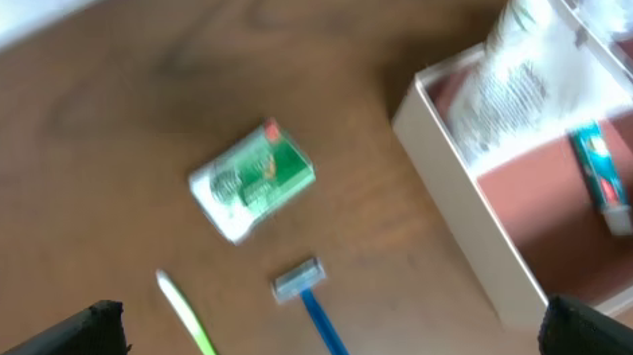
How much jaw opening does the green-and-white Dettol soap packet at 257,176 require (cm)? 6.2 cm
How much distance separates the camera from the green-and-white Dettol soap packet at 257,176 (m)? 0.348 m
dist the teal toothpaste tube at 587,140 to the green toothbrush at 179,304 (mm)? 372 mm
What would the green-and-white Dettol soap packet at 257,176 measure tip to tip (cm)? 9.0 cm
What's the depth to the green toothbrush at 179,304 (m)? 0.343 m
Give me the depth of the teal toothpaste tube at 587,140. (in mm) 381 mm
